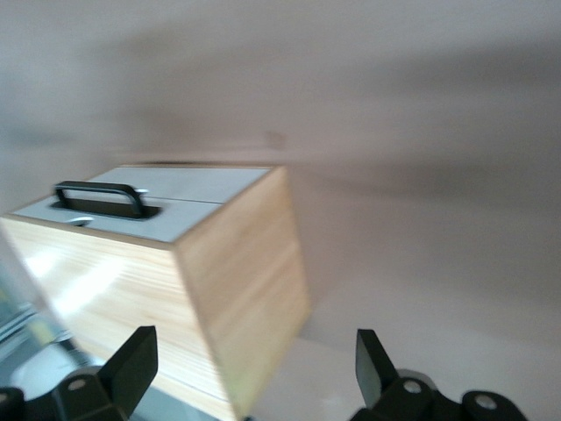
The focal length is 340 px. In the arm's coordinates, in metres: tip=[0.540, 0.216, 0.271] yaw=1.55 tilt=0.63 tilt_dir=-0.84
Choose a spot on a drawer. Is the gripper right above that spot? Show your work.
Drawer: pixel (166, 224)
Spot straight below the gripper: (384, 157)
Gap right in the picture ≈ -0.170 m
Gap up in the picture ≈ -0.044 m
Picture right, in the arm's axes = (cos(yaw), sin(yaw)) = (cos(1.55), sin(1.55)) = (0.021, 1.000)
Picture up, in the arm's axes = (-sin(yaw), cos(yaw)) = (-1.000, 0.021)
Move = gap right × picture right + gap up × picture up = -0.170 × (0.021, 1.000) + (-0.044) × (-1.000, 0.021) = (0.040, -0.171) m
New position = tip + move = (0.540, 0.216) + (0.040, -0.171) = (0.580, 0.045) m
Distance to move = √(0.040² + (-0.171)²) = 0.176 m
Lined up (within 0.02 m)? 0.176 ≥ 0.02, so no
